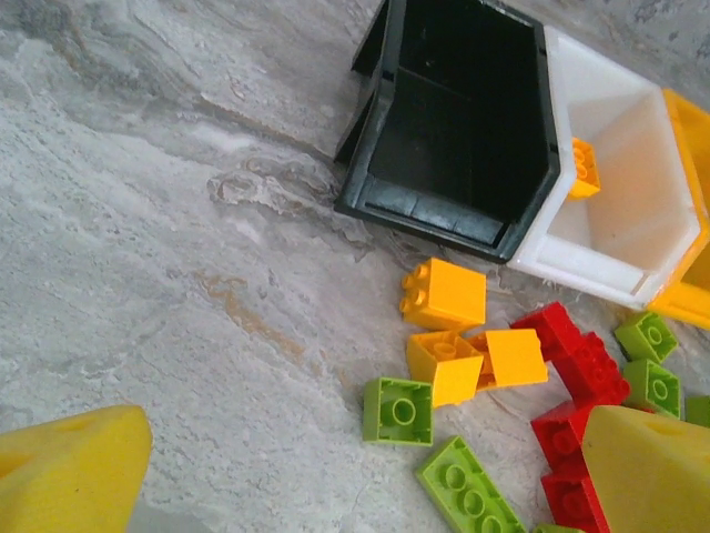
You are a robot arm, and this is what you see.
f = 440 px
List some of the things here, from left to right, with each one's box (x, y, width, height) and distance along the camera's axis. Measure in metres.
- black plastic bin: [335, 0, 225, 263]; 0.345 m
- green toy brick: [364, 378, 69, 68]; 0.232 m
- orange toy brick: [399, 259, 87, 72]; 0.248 m
- orange toy brick: [407, 332, 77, 76]; 0.245 m
- green toy brick: [416, 436, 110, 97]; 0.234 m
- orange toy brick: [468, 329, 80, 62]; 0.251 m
- white plastic bin: [508, 27, 192, 282]; 0.350 m
- red toy brick: [510, 302, 72, 59]; 0.272 m
- red toy brick: [531, 401, 64, 69]; 0.259 m
- red toy brick: [541, 461, 69, 72]; 0.243 m
- red toy brick: [552, 333, 78, 72]; 0.284 m
- orange toy brick: [568, 139, 32, 61]; 0.351 m
- green toy brick: [615, 312, 63, 52]; 0.320 m
- green toy brick: [623, 360, 58, 59]; 0.307 m

